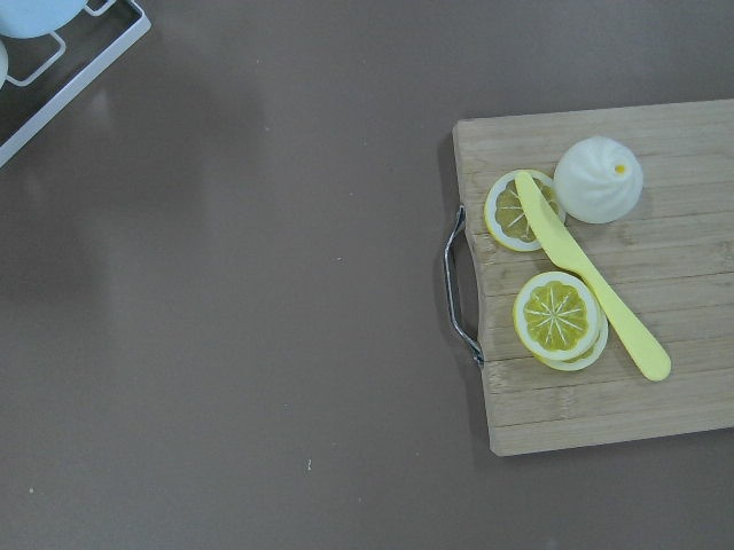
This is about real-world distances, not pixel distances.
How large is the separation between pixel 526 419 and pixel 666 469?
113 mm

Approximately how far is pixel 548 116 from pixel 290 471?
0.314 meters

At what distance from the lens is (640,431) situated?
1.213 feet

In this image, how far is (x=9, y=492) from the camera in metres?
0.356

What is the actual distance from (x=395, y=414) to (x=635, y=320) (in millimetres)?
179

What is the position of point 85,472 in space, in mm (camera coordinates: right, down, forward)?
(-191, 132, 360)

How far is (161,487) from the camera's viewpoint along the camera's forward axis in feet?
1.187

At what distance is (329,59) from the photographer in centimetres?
40.3

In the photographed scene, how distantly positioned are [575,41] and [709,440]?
31.5cm

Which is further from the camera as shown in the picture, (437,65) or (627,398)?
(437,65)

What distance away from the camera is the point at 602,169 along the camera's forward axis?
349 millimetres

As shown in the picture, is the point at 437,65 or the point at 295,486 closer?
the point at 295,486

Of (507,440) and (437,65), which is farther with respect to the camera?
(437,65)

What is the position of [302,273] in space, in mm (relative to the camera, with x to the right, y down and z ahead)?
(-47, -4, 383)

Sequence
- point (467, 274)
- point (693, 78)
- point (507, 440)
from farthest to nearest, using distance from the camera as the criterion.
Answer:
point (693, 78) > point (467, 274) > point (507, 440)

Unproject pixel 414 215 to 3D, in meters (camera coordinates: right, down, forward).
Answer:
(0.035, -0.046, 0.392)

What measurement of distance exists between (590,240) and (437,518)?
224 mm

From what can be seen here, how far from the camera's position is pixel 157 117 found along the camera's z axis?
391 mm

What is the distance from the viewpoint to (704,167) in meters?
0.394

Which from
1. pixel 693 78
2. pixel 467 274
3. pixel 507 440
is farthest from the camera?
pixel 693 78

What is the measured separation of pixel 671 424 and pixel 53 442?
0.426 metres

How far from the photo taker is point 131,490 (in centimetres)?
36.1

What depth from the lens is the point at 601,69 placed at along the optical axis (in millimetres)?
413
